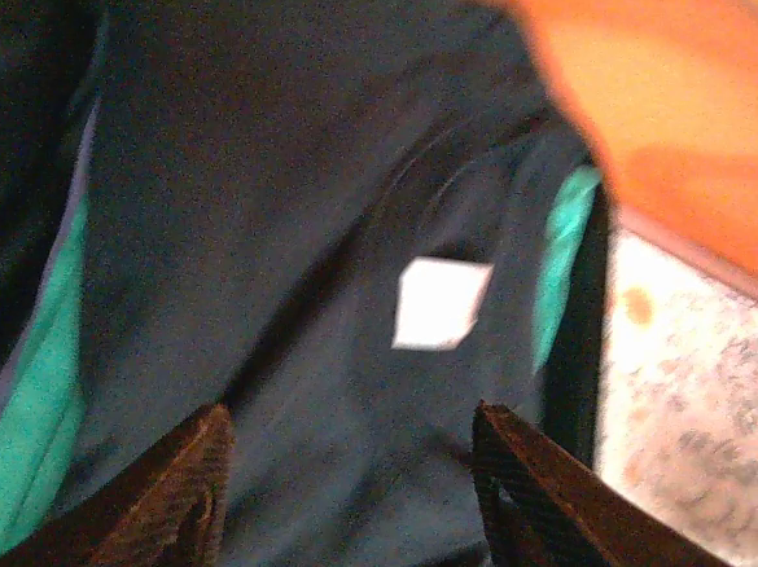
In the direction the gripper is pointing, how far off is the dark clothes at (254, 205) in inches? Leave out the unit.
5.0

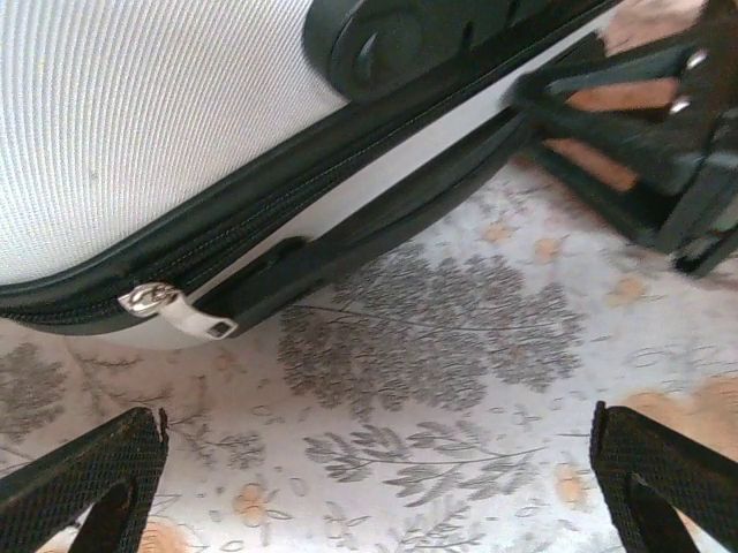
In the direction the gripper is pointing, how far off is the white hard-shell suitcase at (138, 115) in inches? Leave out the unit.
0.9

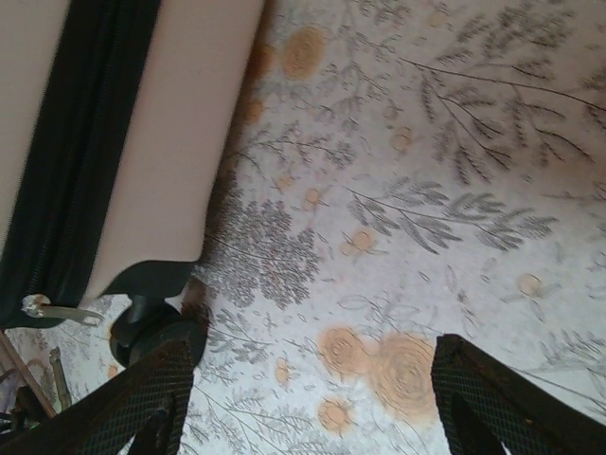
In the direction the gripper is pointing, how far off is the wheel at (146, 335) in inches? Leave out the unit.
5.0

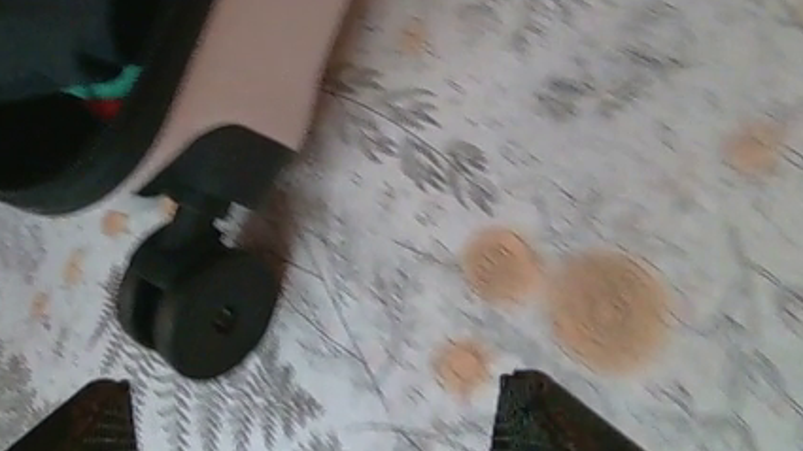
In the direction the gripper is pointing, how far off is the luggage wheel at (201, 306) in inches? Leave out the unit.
6.4

